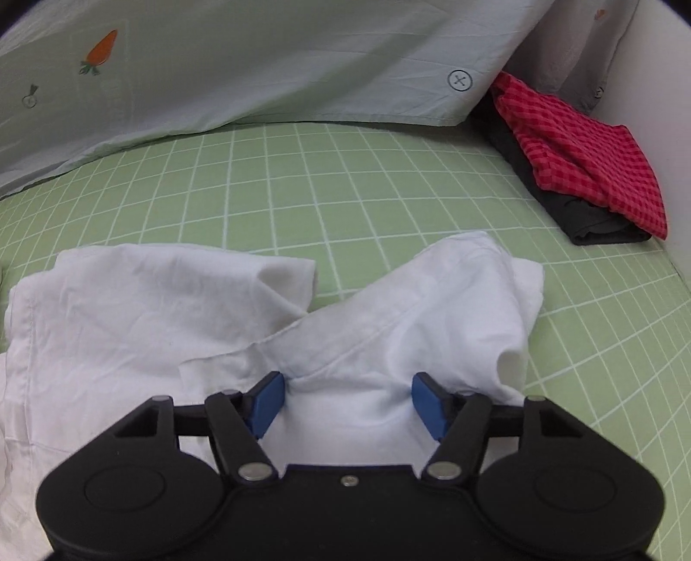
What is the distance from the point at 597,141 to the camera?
29.1cm

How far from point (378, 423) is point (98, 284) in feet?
0.580

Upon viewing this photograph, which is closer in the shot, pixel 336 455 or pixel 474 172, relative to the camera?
pixel 336 455

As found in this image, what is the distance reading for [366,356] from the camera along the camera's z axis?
14.2cm

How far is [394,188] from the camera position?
28.8 centimetres

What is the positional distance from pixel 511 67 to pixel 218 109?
422mm

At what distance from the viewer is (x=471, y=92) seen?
0.990 feet

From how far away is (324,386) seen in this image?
5.56 inches

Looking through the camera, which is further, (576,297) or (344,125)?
(344,125)

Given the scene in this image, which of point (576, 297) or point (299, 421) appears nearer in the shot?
point (299, 421)

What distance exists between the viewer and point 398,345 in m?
0.140

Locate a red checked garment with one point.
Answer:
(579, 160)

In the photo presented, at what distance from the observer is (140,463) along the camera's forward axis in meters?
0.048

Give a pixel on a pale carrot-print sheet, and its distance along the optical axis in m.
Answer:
[259, 61], 0.289 m

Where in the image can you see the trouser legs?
(151, 311)

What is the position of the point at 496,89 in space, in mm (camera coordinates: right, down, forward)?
(176, -256, 306)

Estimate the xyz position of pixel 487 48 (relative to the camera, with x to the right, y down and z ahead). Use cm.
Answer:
(15.6, -28.7, 26.3)

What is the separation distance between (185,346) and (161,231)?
133mm

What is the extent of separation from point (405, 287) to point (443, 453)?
0.100 metres

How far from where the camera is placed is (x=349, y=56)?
30.0 cm
